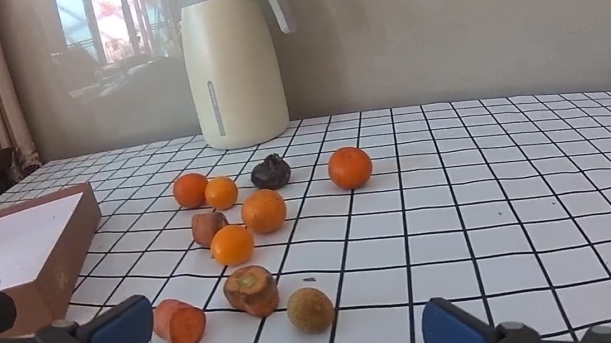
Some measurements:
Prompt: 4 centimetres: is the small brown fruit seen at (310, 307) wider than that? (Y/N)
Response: N.

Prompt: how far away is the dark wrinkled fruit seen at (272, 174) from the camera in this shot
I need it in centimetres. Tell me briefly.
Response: 44.1 centimetres, roughly.

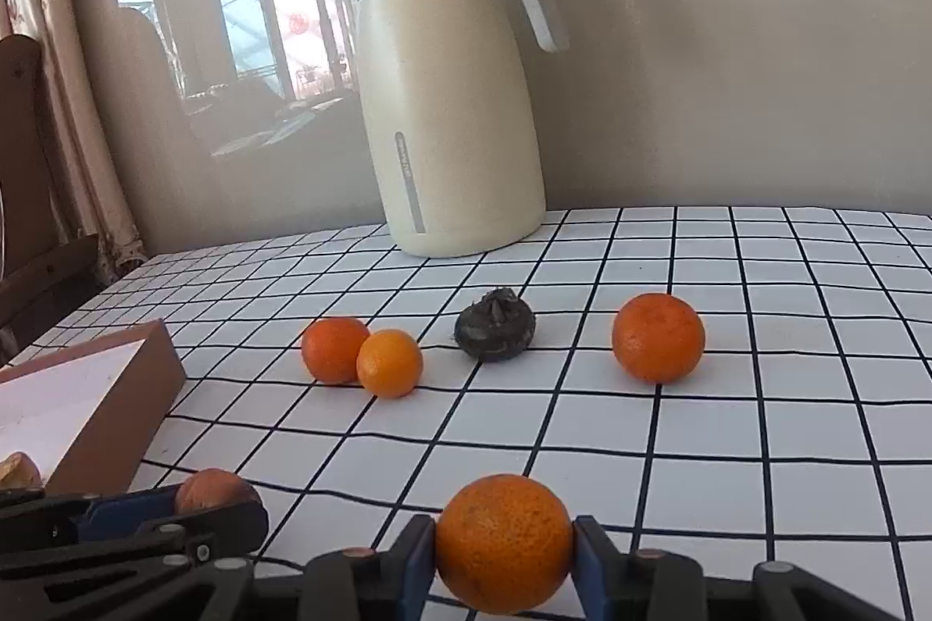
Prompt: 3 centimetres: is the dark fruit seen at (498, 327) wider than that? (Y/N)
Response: Y.

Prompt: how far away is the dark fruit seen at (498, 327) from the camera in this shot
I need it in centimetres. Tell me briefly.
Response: 29.9 centimetres, roughly.

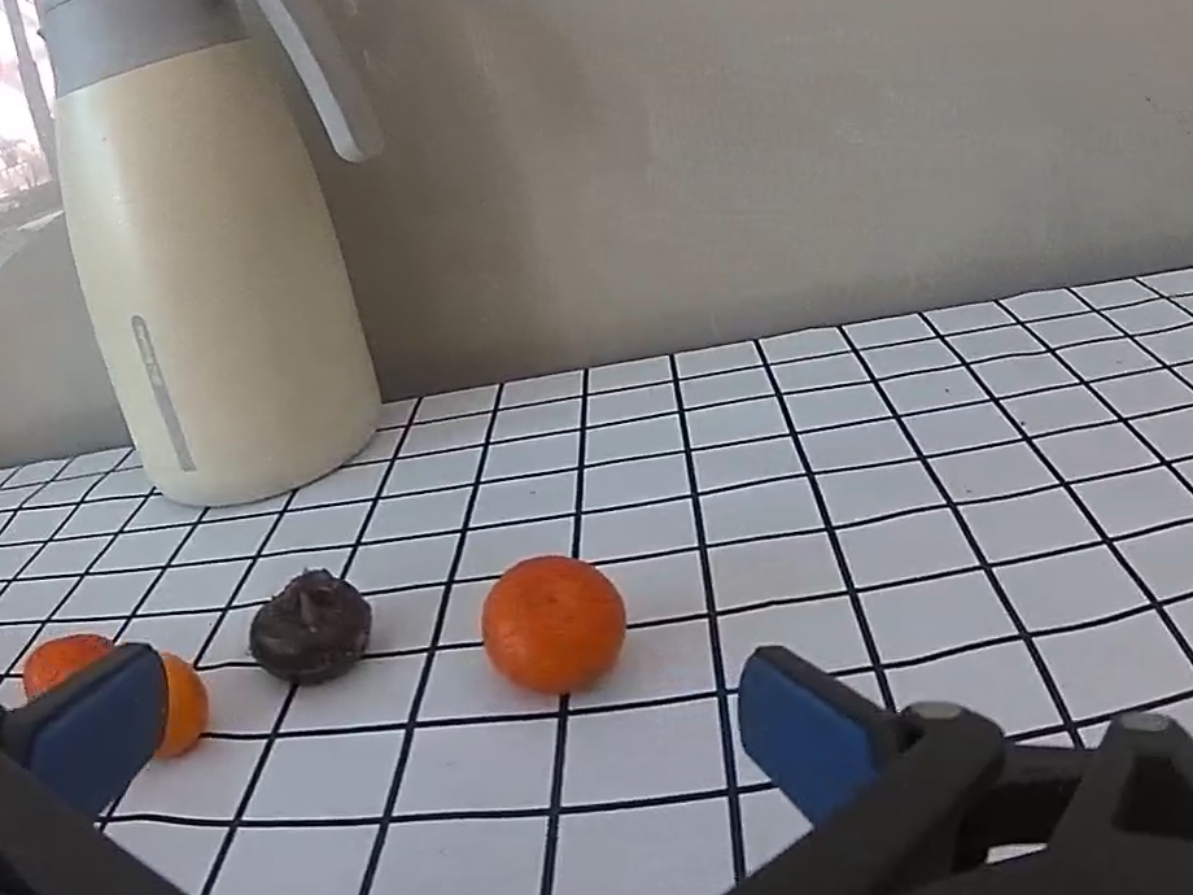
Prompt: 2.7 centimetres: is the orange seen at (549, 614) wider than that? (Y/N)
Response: Y.

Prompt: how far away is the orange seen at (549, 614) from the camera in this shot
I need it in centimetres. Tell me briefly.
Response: 27.8 centimetres, roughly.

